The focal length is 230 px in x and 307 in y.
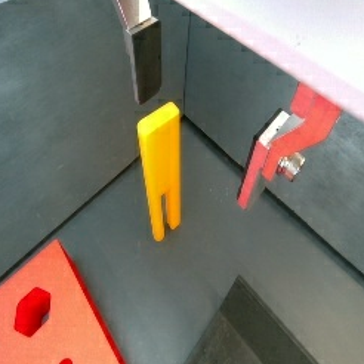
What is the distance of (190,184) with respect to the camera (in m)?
0.358

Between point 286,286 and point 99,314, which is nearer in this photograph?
point 99,314

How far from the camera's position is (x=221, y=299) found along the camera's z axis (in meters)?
0.280

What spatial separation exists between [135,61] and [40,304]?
23.8cm

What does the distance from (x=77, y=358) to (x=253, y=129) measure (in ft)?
1.013

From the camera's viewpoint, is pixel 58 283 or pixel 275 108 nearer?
pixel 58 283

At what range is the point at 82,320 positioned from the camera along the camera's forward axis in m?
0.221

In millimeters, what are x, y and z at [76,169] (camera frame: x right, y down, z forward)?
(-149, -13, 323)

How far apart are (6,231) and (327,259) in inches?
16.22

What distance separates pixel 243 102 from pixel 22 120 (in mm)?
308

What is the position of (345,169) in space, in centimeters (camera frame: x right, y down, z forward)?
(20.7, -1.2, 29.5)

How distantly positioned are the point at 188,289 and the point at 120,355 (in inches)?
3.69

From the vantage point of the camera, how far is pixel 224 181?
36.1 centimetres

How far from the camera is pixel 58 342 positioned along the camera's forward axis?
0.694ft

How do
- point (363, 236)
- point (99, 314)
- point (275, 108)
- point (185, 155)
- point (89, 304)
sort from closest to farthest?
1. point (89, 304)
2. point (99, 314)
3. point (363, 236)
4. point (275, 108)
5. point (185, 155)

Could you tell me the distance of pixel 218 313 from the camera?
26.6 centimetres

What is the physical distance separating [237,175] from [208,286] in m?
0.142

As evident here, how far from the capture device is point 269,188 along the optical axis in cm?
33.9

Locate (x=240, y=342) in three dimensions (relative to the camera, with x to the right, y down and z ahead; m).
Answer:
(0.064, 0.132, 0.252)

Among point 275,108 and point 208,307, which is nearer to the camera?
point 208,307

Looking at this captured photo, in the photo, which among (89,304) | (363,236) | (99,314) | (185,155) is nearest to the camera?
(89,304)

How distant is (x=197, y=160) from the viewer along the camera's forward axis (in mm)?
380

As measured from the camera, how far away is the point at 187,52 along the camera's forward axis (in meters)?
0.417
